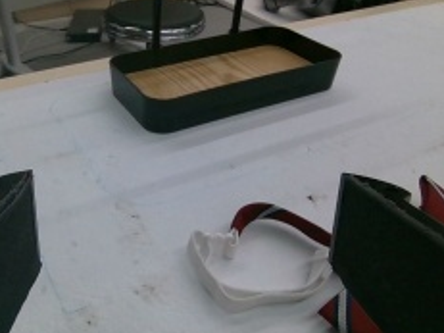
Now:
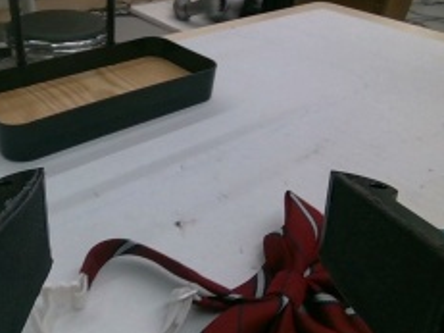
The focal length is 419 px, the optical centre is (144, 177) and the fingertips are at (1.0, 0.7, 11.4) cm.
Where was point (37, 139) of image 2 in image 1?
[175, 114]
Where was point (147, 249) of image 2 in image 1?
[290, 214]
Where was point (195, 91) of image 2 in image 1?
[317, 80]
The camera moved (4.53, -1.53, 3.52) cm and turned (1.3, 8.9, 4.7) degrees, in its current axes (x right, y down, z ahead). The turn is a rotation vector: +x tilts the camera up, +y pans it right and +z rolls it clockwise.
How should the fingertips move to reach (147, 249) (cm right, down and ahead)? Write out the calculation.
Match in image 1: (290, 214)
Lens distortion: small
Corrected for the turn = (290, 214) rotated by (-1.3, -8.9, -4.7) degrees = (223, 213)
Shift in x = 223 - 147 = 76 px
Pixels from centre = 223 - 144 = 79 px
Depth = (focal length * move right - pixels from centre * move ahead) / shift = (419 * 4.53 - 79 * 3.52) / 76 = (1898.07 - 278.08) / 76 = 1619.99 / 76 = 21.3 cm
Right of the camera = (x - centre x) * depth / focal length = (147 - 144) * 21.3 / 419 = 0.2 cm
Down from the camera = (y - centre y) * depth / focal length = (249 - 177) * 21.3 / 419 = 3.7 cm
Offset = (right, down, depth) - fingertips = (0.2, 3.7, 21.3) - (1.0, 0.7, 11.4) = (-0.8, 3.0, 9.9) cm
Between the fingers? no
